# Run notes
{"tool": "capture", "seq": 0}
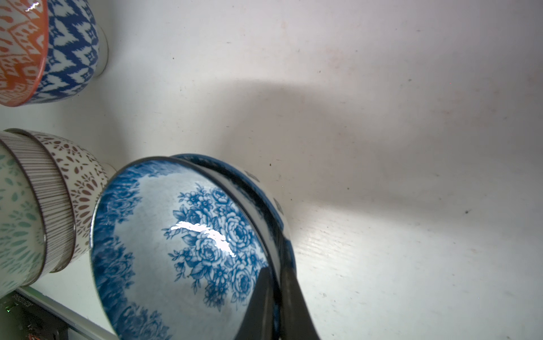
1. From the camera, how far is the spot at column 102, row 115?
7.6 inches
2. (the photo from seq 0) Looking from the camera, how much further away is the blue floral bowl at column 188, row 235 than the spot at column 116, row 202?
1.2 inches
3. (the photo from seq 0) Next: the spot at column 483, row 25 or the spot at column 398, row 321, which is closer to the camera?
the spot at column 483, row 25
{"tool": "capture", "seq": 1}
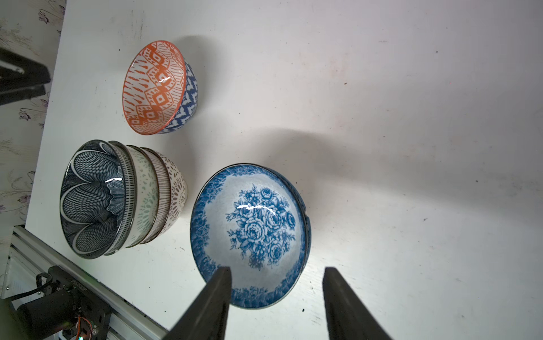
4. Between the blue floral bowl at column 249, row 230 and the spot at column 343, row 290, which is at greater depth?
the blue floral bowl at column 249, row 230
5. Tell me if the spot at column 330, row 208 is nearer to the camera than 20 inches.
yes
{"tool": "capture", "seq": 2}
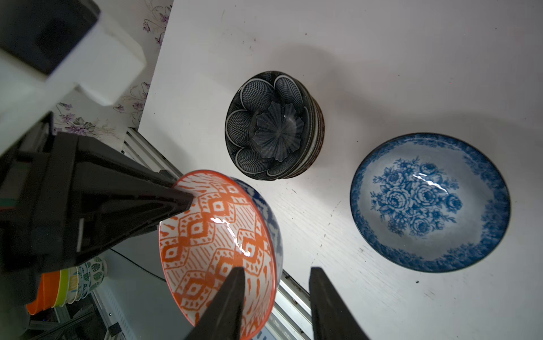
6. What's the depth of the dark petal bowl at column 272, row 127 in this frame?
10.1 inches
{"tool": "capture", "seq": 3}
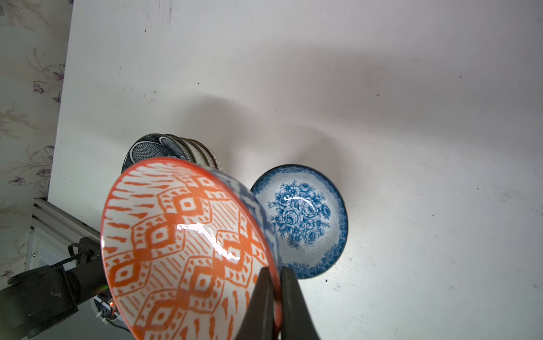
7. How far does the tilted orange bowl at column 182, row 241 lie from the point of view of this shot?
5.6 inches
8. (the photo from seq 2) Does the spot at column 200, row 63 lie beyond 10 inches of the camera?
yes
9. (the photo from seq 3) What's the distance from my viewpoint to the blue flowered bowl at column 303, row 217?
10.1 inches
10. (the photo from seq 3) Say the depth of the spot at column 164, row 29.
13.9 inches
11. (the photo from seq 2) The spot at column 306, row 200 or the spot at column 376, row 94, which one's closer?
the spot at column 376, row 94
